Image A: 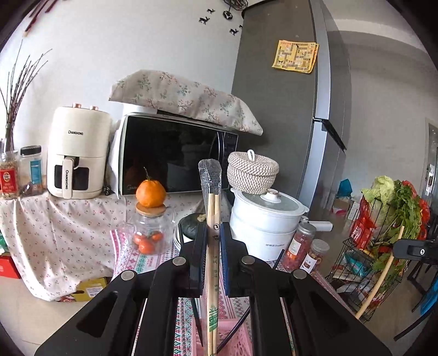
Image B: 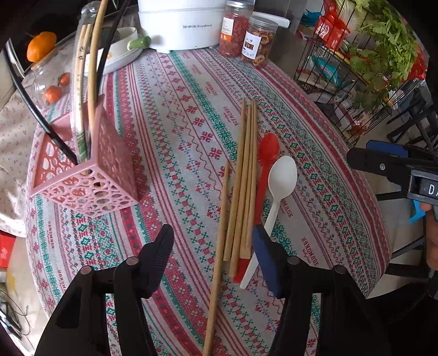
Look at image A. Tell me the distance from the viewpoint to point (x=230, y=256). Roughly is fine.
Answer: 8 centimeters
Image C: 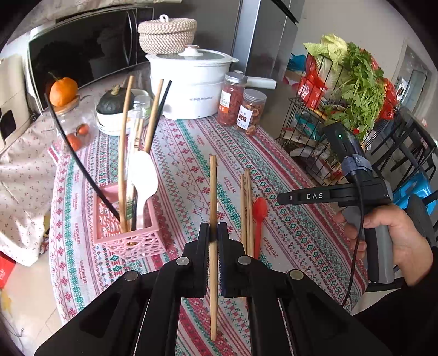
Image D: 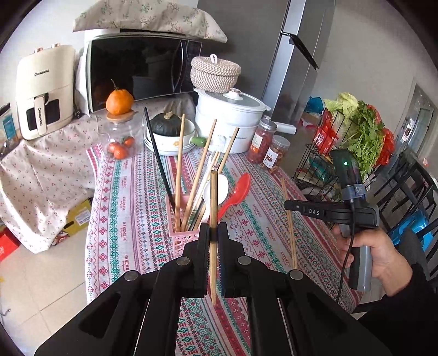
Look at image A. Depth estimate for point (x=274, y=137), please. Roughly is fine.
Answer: 75 centimeters
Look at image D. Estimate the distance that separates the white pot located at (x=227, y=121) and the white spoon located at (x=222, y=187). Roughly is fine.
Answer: 29 centimeters
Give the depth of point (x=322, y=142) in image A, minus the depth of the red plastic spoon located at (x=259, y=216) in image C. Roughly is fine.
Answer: 28 centimeters
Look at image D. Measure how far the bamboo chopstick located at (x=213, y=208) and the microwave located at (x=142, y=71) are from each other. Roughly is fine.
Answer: 57 centimeters
